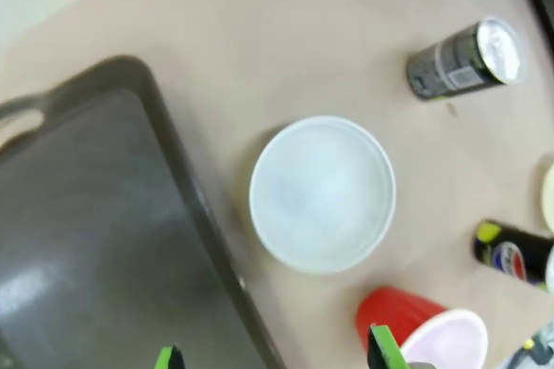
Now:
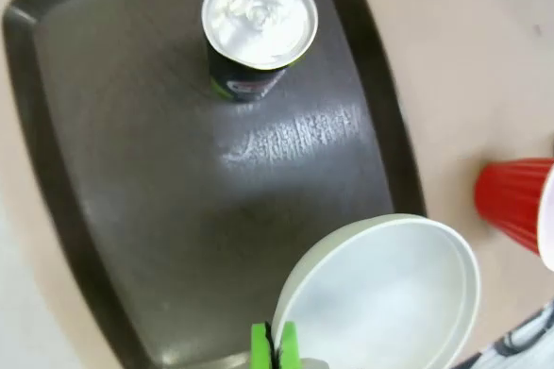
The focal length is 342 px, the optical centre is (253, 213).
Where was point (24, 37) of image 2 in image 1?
out of view
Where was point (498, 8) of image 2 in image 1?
[397, 77]
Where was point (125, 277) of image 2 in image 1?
out of view
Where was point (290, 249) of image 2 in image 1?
out of view
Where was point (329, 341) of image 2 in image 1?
out of view
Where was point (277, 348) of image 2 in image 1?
on the gripper
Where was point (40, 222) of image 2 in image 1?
out of view
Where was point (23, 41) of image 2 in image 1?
out of view
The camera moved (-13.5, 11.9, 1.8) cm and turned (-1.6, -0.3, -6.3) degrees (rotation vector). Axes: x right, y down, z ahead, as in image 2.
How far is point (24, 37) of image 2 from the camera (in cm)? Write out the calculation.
Match in image 1: out of view, so can't triangulate
Depth: about 20.1 cm
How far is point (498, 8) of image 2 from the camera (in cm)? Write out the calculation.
Match in image 1: (397, 77)
Lens distortion: too large to triangulate
Depth: about 27.8 cm
